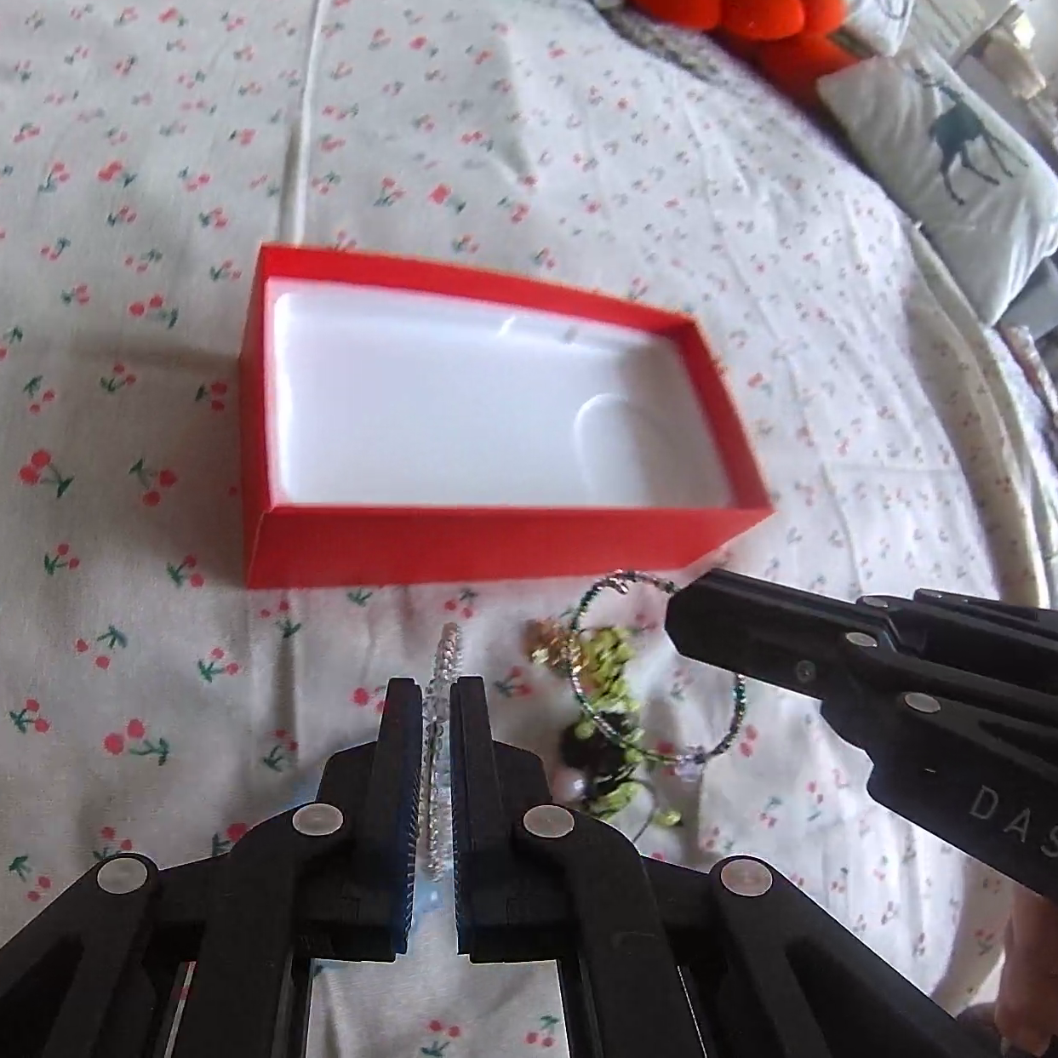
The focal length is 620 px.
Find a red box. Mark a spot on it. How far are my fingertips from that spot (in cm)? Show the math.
Where the fingertips would meet: pixel (443, 685), depth ≈ 13.1 cm
Red box: pixel (304, 537), depth ≈ 15.9 cm
Forward = object depth - fingertip depth = 15.9 - 13.1 = 2.8 cm
Right of the fingertips ≈ -3.6 cm
Down from the fingertips ≈ -3.1 cm
Distance = √(forward² + right² + down²) = √(2.8² + (-3.6)² + (-3.1)²) = 5.5 cm
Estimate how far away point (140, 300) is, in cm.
20.7
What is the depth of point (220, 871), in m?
0.066
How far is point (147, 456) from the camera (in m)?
0.188
